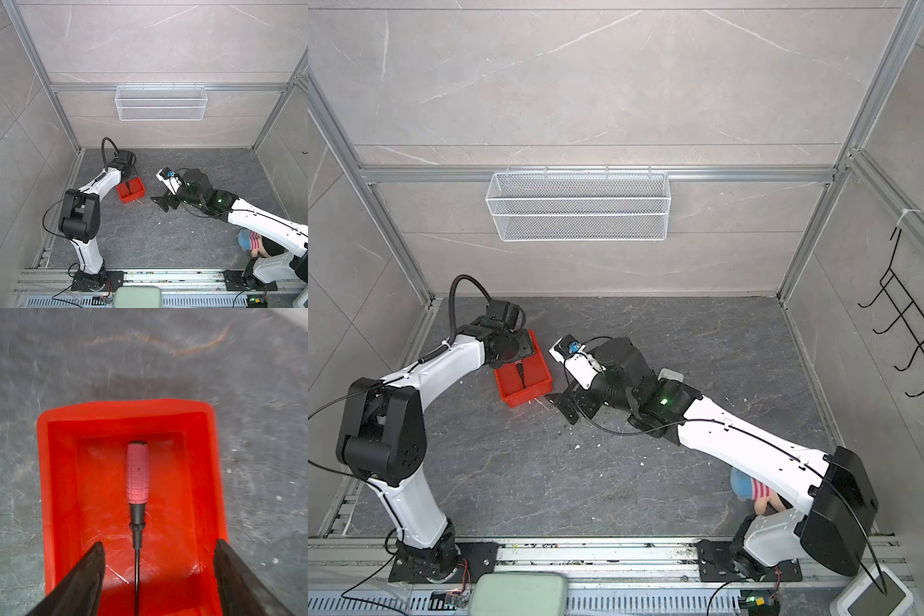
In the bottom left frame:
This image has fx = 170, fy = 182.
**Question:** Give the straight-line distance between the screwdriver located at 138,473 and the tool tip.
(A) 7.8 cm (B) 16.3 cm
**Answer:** (A) 7.8 cm

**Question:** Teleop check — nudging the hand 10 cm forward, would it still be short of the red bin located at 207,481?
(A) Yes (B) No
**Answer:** (B) No

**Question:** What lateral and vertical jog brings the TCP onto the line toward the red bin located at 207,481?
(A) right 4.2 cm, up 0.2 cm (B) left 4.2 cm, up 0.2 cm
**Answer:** (A) right 4.2 cm, up 0.2 cm

